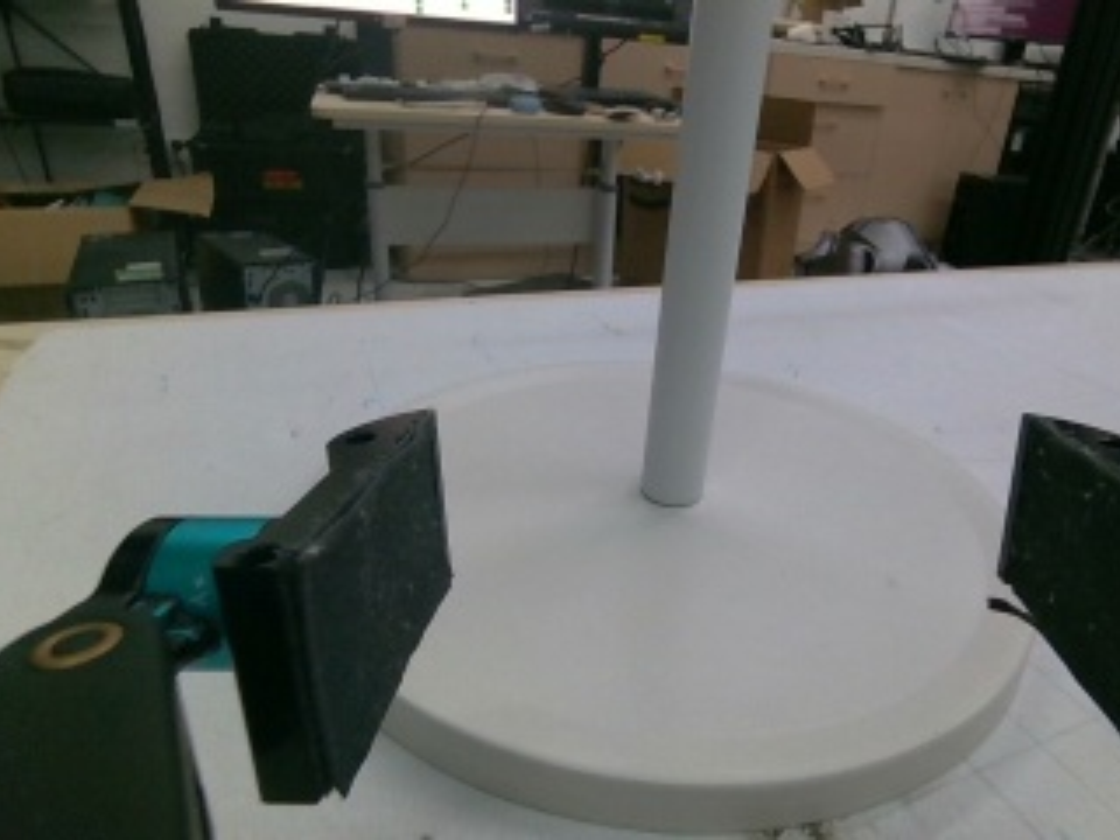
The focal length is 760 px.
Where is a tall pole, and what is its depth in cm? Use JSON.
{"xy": [701, 246], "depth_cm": 19.5}
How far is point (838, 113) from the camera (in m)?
2.946
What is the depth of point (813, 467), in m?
0.256
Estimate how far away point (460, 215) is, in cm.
195.7
